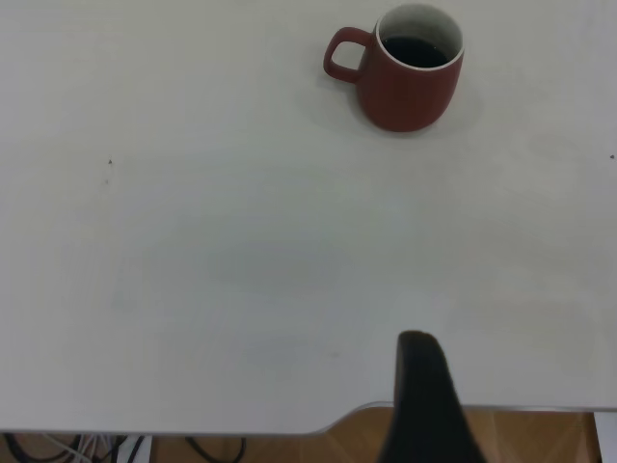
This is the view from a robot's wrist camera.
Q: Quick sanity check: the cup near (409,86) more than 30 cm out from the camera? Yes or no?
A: yes
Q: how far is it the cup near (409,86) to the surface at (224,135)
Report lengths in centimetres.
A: 18.3 cm
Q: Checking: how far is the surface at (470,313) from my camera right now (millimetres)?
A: 514 mm
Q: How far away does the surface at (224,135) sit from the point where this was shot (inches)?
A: 22.7 in
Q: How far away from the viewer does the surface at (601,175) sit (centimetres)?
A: 58.4 cm
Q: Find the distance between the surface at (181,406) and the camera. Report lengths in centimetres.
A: 46.5 cm
